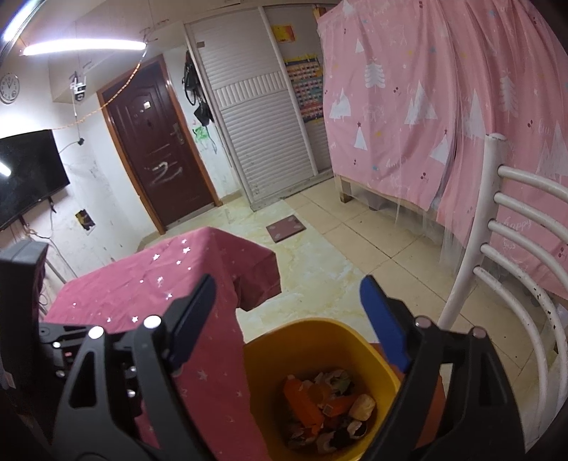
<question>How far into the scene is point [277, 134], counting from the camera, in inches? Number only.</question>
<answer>76.1</answer>
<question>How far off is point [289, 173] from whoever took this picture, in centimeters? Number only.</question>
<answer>214.3</answer>
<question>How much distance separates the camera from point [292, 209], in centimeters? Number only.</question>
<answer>196.3</answer>
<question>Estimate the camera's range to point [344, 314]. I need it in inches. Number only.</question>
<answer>37.4</answer>
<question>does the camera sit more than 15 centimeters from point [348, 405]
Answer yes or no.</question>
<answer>yes</answer>
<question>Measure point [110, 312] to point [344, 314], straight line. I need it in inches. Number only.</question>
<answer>37.2</answer>
